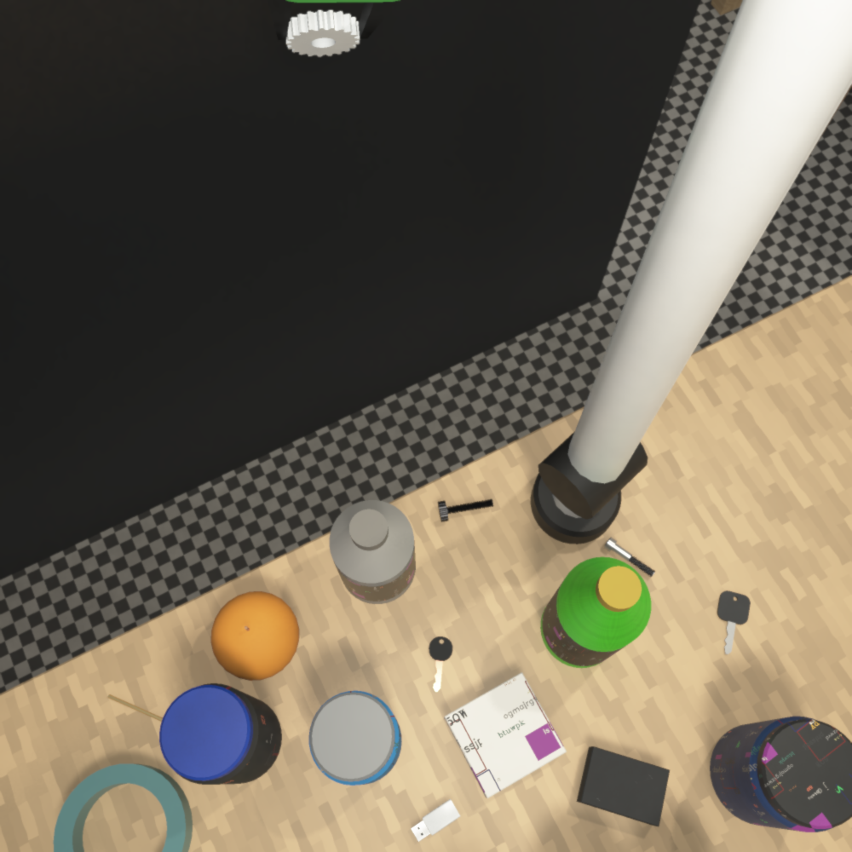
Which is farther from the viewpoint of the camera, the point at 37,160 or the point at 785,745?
the point at 37,160

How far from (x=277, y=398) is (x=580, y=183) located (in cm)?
53.9

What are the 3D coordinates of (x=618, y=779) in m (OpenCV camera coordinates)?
(0.158, 0.290, 0.770)

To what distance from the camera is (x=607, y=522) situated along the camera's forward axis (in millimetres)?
836

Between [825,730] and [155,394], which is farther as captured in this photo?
[155,394]

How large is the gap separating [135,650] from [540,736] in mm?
361

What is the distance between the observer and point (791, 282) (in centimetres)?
169.8

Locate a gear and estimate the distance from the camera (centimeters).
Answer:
[323, 33], 60.4 centimeters

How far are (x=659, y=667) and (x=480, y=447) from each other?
2.599 feet

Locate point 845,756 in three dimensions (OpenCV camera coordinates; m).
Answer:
(0.302, 0.238, 0.676)

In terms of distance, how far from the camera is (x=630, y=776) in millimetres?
770

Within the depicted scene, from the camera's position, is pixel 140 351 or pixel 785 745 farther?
pixel 140 351

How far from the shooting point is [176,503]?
1.557 m

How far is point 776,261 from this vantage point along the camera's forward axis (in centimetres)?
171.3

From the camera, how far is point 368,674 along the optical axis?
0.824m

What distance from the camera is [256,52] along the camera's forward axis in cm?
79.8

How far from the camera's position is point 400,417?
5.280 ft

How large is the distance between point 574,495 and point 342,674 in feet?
0.861

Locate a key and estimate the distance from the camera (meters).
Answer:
[440, 656], 0.826 meters
